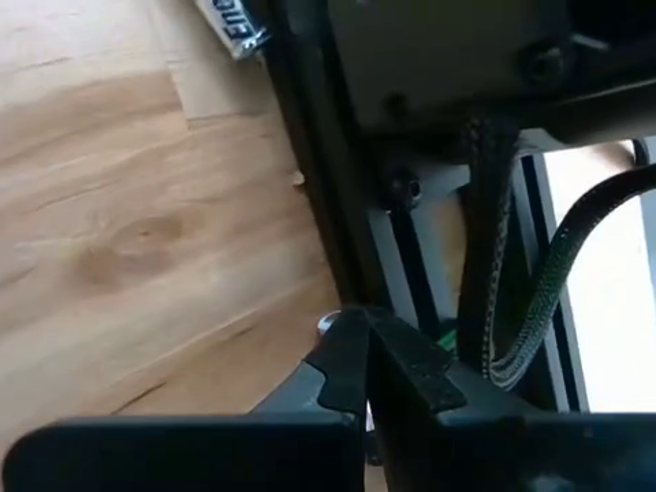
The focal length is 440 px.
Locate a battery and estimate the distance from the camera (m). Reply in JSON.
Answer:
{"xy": [230, 25], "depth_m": 0.097}

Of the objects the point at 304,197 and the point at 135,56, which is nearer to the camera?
the point at 135,56

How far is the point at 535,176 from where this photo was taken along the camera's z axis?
5.35 inches

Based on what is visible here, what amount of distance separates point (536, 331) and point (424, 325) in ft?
0.114

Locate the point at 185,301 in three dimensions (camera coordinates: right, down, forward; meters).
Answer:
(-0.032, 0.012, 0.098)

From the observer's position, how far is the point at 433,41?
0.197ft

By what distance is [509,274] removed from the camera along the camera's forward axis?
0.450 ft

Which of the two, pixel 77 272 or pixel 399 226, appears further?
pixel 399 226

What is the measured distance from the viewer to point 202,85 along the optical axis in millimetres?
100

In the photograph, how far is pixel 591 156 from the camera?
0.618 ft

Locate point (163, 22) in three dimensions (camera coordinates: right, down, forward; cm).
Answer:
(-3.5, -4.8, 9.4)

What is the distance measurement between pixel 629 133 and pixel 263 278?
0.078 metres

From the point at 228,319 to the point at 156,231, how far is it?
26mm

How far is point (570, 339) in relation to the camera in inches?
6.04

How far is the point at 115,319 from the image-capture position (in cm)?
9.0

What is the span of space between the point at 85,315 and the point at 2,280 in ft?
0.051

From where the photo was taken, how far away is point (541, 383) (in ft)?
0.483

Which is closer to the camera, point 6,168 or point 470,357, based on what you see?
point 6,168
